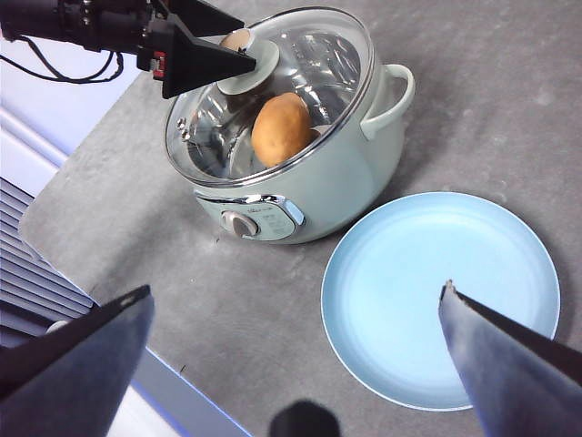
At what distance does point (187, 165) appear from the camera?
0.429m

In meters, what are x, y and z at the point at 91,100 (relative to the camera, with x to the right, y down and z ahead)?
(-0.636, -0.358, 1.268)

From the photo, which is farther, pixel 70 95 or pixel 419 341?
pixel 70 95

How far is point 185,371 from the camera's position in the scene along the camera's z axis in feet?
1.473

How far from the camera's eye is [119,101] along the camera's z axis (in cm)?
85.3

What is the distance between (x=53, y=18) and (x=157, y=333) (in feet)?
1.134

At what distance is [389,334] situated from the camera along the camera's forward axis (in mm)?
377

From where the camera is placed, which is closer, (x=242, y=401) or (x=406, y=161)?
(x=242, y=401)

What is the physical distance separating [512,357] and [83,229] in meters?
0.712

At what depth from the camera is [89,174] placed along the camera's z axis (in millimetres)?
753

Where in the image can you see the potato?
(281, 128)

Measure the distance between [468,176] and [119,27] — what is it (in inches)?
14.06

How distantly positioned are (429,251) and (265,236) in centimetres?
16.5

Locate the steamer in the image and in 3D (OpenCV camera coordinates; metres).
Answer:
[300,201], at (0.002, -0.015, 0.388)

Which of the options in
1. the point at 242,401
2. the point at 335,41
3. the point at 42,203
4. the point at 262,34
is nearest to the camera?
the point at 242,401

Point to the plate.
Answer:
[440, 291]

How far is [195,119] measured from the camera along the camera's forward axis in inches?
18.64

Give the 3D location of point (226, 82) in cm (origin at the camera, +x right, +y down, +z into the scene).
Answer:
(-7.0, -13.3, 40.4)

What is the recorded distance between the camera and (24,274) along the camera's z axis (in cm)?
138.4

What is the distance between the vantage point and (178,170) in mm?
418
